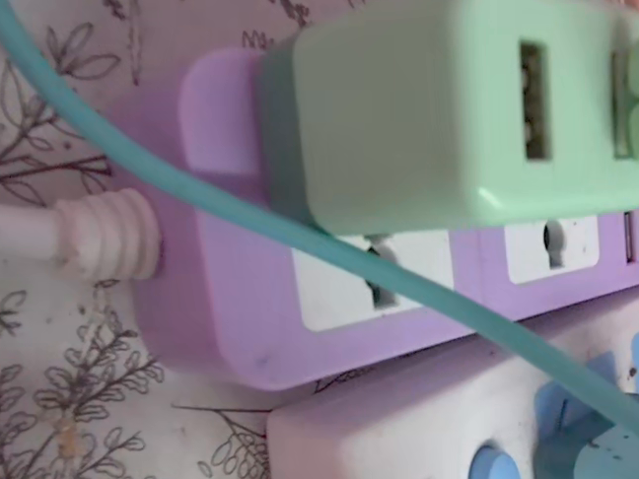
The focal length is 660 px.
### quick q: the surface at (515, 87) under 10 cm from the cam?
Yes.

